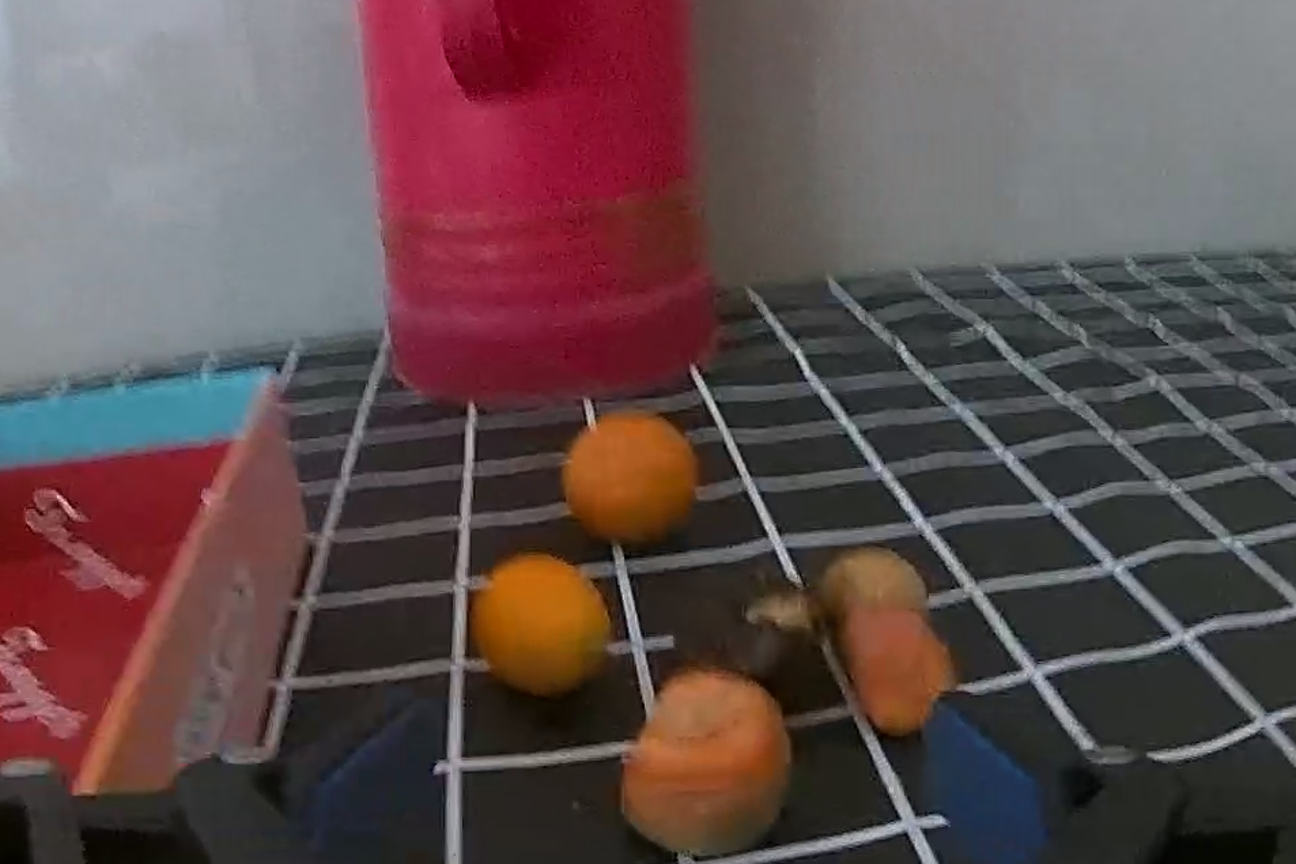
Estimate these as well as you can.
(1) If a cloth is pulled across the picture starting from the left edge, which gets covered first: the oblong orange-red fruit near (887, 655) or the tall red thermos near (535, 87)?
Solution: the tall red thermos
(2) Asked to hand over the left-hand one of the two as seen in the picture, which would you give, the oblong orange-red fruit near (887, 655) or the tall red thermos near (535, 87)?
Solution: the tall red thermos
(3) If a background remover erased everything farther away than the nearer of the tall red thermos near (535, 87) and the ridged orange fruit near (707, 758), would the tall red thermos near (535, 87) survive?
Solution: no
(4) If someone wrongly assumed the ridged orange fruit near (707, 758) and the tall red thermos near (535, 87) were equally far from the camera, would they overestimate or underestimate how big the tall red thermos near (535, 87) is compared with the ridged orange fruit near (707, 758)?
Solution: underestimate
